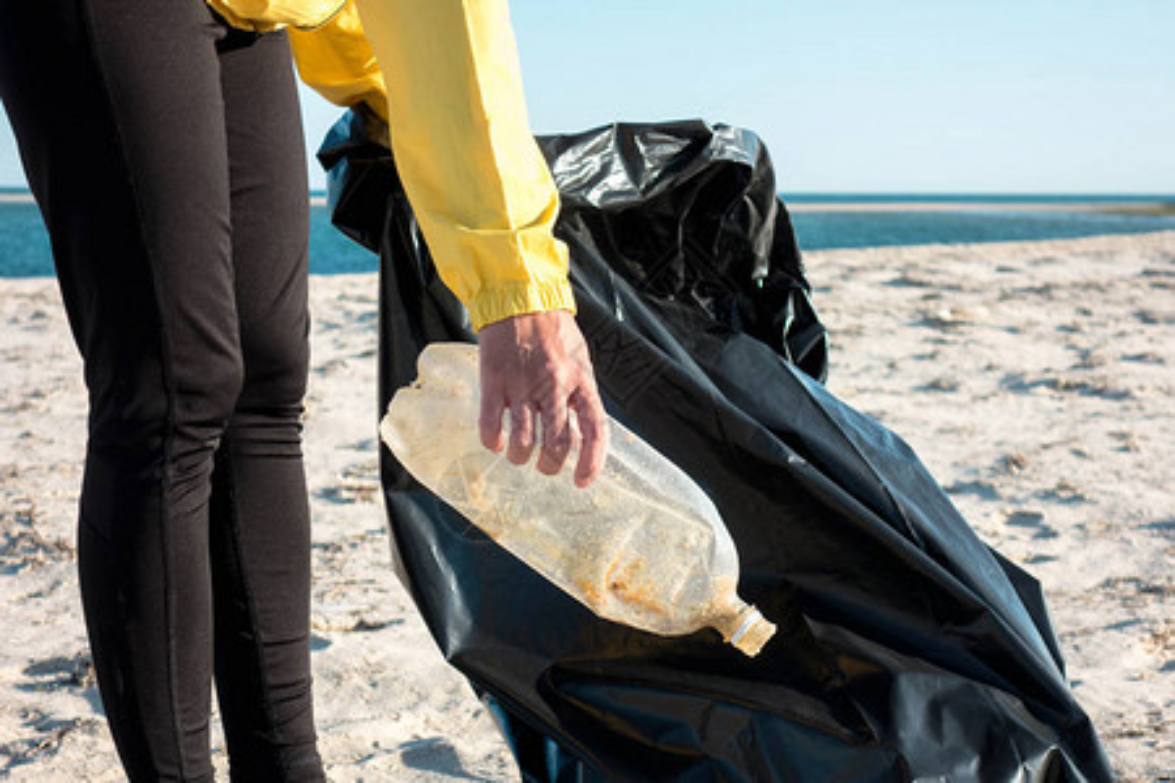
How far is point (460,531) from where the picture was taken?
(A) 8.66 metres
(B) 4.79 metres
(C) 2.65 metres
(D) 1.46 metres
D
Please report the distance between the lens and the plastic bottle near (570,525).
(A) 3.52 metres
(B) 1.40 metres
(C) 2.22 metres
B
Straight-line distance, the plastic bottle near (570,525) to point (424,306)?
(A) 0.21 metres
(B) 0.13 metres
A
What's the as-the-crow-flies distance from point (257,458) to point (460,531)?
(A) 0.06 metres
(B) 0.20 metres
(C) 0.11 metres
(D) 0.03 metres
B
